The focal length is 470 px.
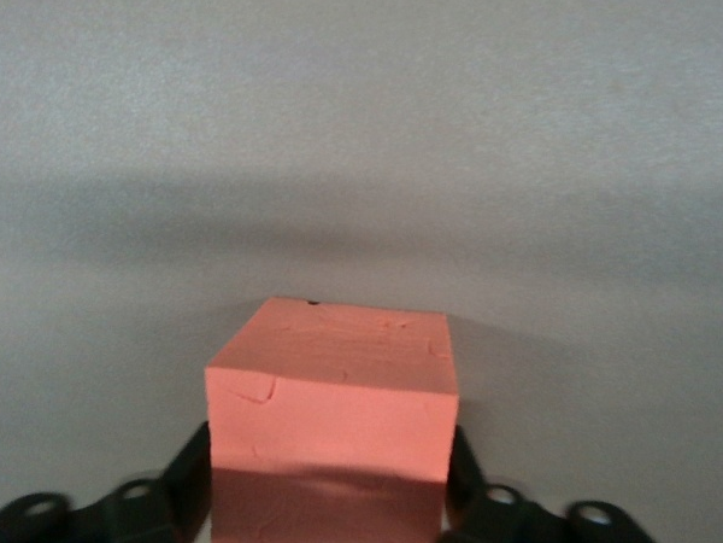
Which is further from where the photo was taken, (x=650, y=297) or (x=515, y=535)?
(x=650, y=297)

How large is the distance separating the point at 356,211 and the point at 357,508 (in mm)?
87

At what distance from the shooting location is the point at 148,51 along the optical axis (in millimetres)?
149

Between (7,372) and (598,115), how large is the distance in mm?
232

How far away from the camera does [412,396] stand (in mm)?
107

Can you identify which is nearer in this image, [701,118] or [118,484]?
[701,118]

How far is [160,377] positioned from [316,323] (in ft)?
0.245

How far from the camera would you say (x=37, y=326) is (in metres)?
0.177

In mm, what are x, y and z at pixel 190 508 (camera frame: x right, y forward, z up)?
(-47, 126, -65)

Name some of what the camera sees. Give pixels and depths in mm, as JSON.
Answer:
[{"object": "orange block", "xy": [334, 374], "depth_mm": 112}]

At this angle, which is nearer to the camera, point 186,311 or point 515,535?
point 515,535

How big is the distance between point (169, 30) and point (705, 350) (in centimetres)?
19.9

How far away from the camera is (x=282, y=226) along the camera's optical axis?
0.513 ft

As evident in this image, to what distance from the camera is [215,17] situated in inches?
5.68

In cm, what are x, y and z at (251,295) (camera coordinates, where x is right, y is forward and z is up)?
(-3.9, 16.3, -0.8)

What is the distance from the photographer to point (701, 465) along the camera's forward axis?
0.158 m

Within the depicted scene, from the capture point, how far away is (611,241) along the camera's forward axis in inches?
5.72

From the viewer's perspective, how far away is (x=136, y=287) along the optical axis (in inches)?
6.61
